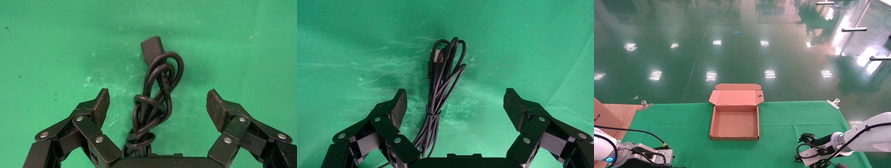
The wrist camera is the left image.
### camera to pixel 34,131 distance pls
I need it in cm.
27.1

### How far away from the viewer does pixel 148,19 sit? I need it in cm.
23.8

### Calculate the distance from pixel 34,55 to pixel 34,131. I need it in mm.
135

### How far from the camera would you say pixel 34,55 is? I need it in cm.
24.6

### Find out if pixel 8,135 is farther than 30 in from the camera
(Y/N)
N.

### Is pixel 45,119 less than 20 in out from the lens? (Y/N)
Y.

